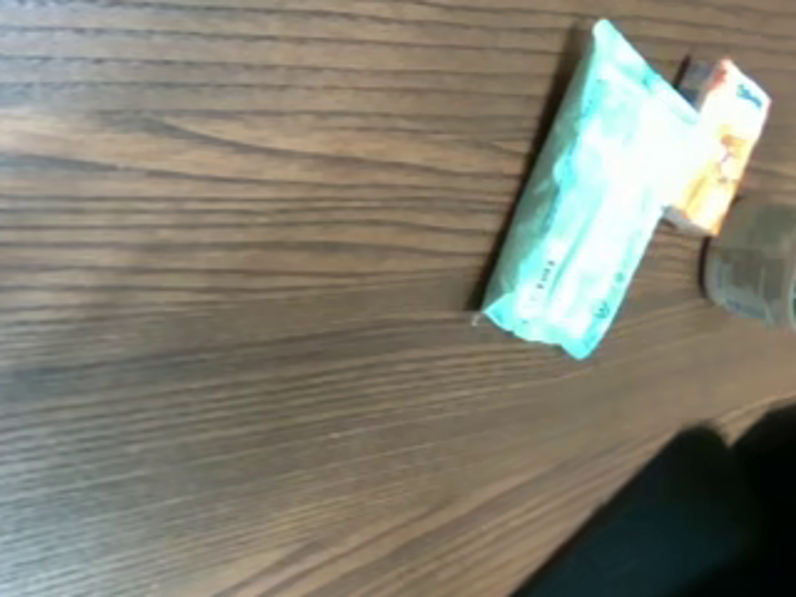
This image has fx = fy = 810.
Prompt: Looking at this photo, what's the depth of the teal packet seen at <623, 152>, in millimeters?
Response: Around 343 mm.

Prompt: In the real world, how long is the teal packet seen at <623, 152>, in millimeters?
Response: Around 126 mm.

